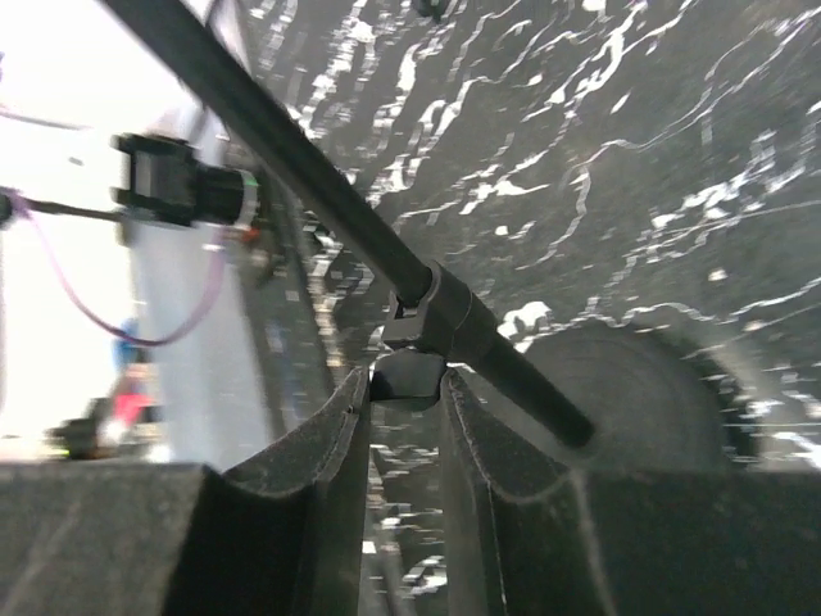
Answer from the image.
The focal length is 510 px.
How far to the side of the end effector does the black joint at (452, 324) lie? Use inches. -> Something like 0.5in to the right.
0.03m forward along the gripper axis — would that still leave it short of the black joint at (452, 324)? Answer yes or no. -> no
